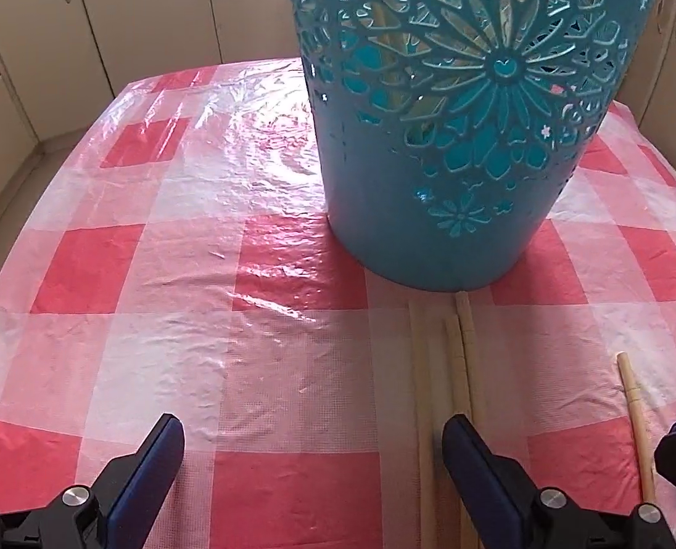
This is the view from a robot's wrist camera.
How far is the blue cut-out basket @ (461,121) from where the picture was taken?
0.091 m
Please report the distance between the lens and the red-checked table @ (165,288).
0.154 m
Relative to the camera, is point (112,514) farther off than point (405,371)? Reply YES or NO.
NO
